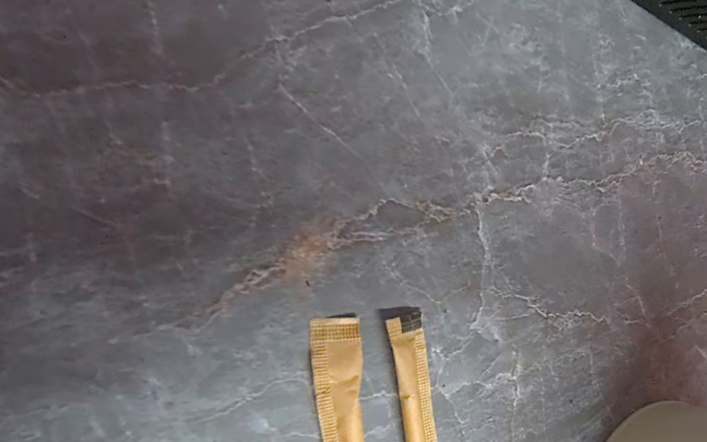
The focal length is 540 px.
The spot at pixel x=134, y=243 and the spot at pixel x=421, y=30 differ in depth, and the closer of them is the spot at pixel x=134, y=243.
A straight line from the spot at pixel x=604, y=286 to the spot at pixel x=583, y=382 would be 3.9 cm long.
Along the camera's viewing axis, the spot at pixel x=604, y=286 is 20.8 cm out.
